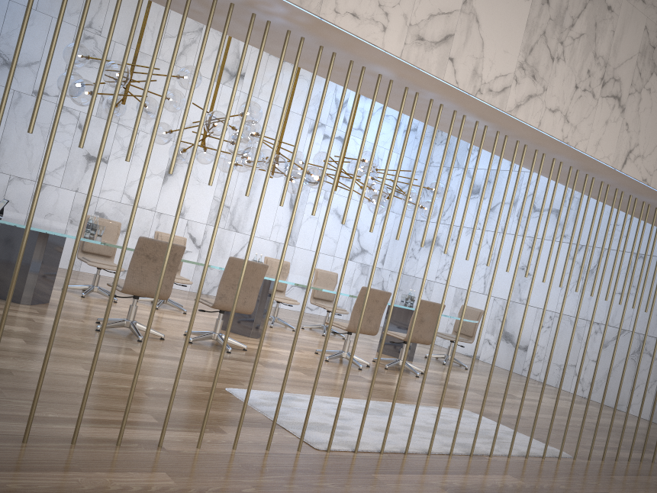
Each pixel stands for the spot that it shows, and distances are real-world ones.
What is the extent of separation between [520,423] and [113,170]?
7.45 metres

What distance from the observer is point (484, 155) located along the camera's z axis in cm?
1401

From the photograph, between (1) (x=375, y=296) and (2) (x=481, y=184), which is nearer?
(1) (x=375, y=296)

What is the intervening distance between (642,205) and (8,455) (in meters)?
5.59

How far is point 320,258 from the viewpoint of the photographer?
45.3 feet

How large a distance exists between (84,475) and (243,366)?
3489 mm

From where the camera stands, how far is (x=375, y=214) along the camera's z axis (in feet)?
14.5

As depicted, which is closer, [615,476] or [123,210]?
[615,476]

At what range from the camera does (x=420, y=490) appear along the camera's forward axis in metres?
4.16

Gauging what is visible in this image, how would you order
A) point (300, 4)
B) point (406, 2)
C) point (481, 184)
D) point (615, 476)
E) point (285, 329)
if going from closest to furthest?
1. point (300, 4)
2. point (406, 2)
3. point (615, 476)
4. point (285, 329)
5. point (481, 184)

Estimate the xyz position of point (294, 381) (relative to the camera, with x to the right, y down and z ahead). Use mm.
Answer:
(-330, 1292, 6521)

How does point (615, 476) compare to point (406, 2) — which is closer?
point (406, 2)

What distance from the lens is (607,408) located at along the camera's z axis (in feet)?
34.7

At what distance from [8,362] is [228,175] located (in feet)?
7.26

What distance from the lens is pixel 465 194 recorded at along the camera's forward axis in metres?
14.2

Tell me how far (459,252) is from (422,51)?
33.5 feet

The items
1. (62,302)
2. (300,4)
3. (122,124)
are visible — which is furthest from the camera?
(122,124)

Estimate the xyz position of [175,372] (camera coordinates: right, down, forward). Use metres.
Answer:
(-1.27, 1.04, 5.61)

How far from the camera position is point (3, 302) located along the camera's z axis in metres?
6.75

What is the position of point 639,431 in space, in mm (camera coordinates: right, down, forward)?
(4083, 2432, 8994)

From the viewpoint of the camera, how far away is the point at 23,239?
10.4ft

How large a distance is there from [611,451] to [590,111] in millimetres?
3789

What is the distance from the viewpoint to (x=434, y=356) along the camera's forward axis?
1125 cm
